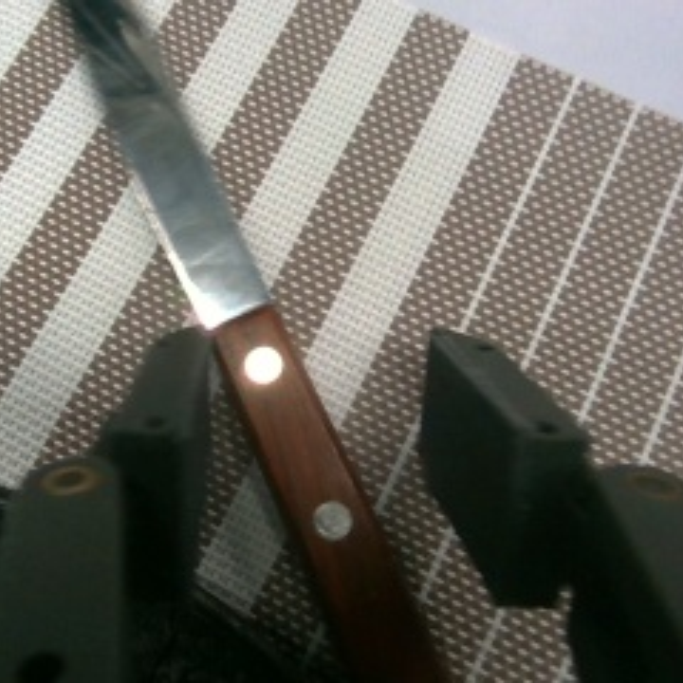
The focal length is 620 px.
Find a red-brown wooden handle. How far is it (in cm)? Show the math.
Position in the image: (377, 624)
Opposite edges: (285, 522), (361, 490)
Size in the image = √((361 − 285)² + (522 − 490)²) = 82 px
Actual size ≈ 1.2 cm
Depth = focal length × actual size / size in the image = 620 × 1.2 / 82 = 9.1 cm
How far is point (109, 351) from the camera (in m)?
0.114
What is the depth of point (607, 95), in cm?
12.5
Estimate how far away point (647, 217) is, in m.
0.120
